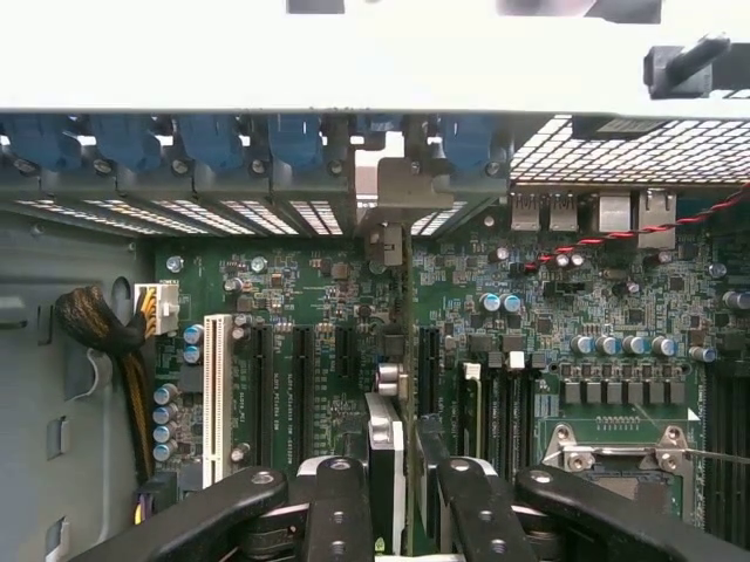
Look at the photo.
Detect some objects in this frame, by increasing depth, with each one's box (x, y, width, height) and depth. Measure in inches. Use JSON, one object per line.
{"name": "blue plastic clip", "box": [2, 114, 79, 58], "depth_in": 4.2}
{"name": "blue plastic clip", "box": [90, 114, 71, 58], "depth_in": 4.2}
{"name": "blue plastic clip", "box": [177, 115, 66, 57], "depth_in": 4.2}
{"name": "blue plastic clip", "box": [439, 115, 58, 57], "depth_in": 4.2}
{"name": "blue plastic clip", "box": [268, 114, 54, 57], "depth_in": 4.3}
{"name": "black cable bundle", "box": [55, 286, 101, 199], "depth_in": 6.4}
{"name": "white expansion slot", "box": [203, 314, 29, 174], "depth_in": 8.6}
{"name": "blue silver capacitor", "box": [152, 440, 25, 22], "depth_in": 8.7}
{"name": "blue silver capacitor", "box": [152, 403, 26, 22], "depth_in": 8.7}
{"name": "blue silver capacitor", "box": [183, 345, 19, 19], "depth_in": 8.8}
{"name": "blue silver capacitor", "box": [154, 383, 25, 22], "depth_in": 8.8}
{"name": "blue silver capacitor", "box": [183, 324, 21, 21], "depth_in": 8.8}
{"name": "black expansion slot", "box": [417, 327, 24, 89], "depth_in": 8.9}
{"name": "black expansion slot", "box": [250, 325, 24, 142], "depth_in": 8.9}
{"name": "blue silver capacitor", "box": [499, 294, 22, 20], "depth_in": 8.9}
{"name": "black expansion slot", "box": [334, 325, 25, 53], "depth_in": 8.9}
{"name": "black expansion slot", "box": [292, 325, 23, 145], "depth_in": 9.0}
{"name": "green motherboard", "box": [156, 207, 594, 319], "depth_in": 9.0}

